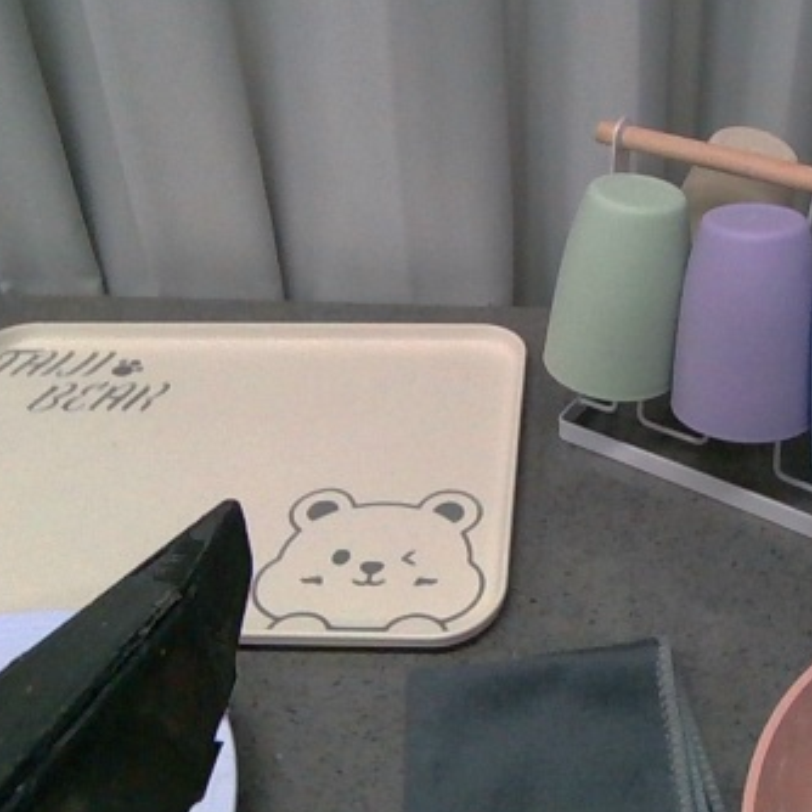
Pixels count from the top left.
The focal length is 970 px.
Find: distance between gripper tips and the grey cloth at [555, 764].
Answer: About 322mm
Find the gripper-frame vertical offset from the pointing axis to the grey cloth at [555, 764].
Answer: 277mm down
